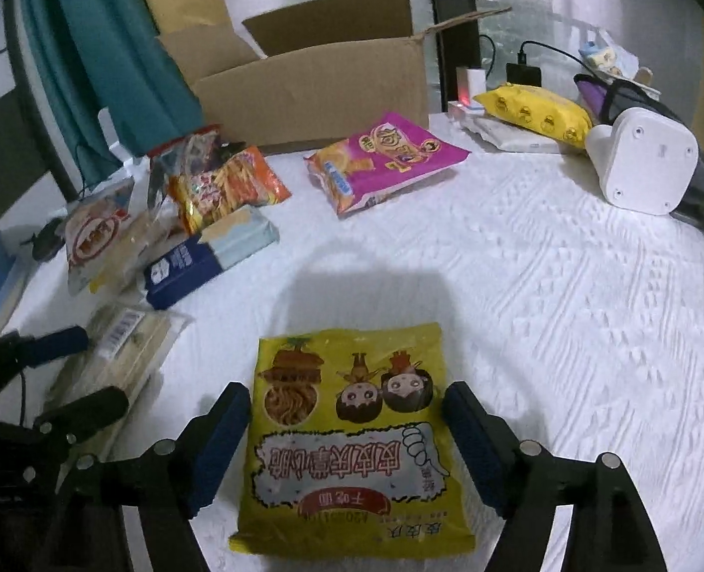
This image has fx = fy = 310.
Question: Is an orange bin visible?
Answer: no

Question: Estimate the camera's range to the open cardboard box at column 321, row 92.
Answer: ~0.282 metres

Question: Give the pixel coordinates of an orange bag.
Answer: column 232, row 186

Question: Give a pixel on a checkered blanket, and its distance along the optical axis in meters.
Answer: no checkered blanket in view

